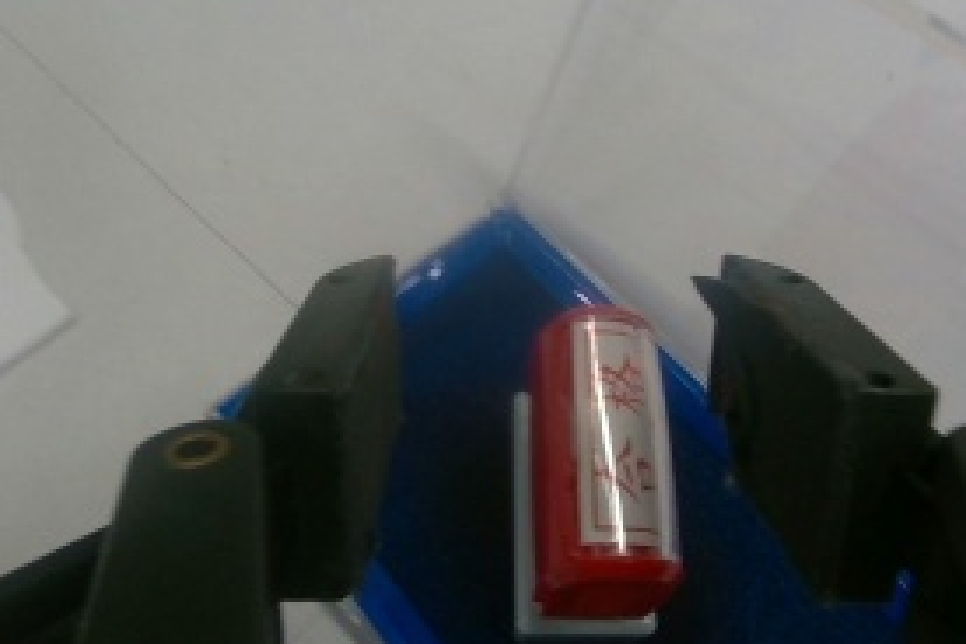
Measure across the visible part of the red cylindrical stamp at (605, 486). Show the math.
True size ≈ 5.1 cm
Edges: (599, 308), (610, 616)
Apparent size = sqrt((610 - 599)^2 + (616 - 308)^2) = 308 px
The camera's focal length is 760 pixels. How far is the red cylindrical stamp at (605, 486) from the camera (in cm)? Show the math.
Distance = focal length * true size / apparent size = 760 * 5.1 / 308 = 12.6 cm
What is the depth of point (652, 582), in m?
0.115
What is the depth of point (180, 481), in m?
0.065
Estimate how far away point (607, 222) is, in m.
0.206
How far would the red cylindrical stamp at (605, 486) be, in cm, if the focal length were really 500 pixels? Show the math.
Distance = focal length * true size / apparent size = 500 * 5.1 / 308 = 8.3 cm
